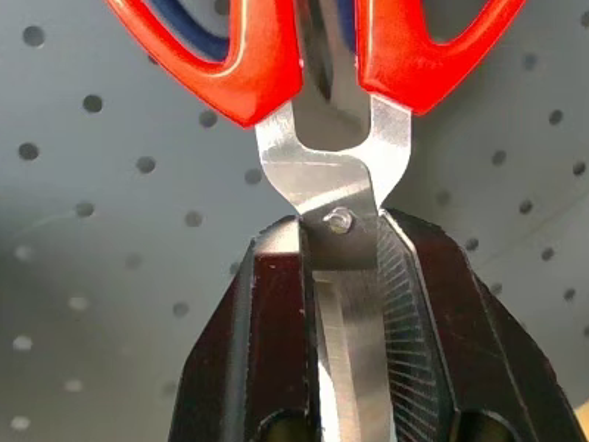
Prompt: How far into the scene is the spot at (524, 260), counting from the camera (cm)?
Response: It's 23.6 centimeters away.

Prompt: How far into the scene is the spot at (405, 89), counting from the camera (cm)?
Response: It's 8.6 centimeters away.

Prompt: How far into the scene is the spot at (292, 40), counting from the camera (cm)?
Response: It's 8.2 centimeters away.

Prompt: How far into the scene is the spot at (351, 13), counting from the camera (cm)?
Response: It's 8.7 centimeters away.

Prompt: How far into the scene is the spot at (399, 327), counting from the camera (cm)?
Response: It's 8.1 centimeters away.

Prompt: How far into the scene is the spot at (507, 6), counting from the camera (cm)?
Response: It's 8.8 centimeters away.

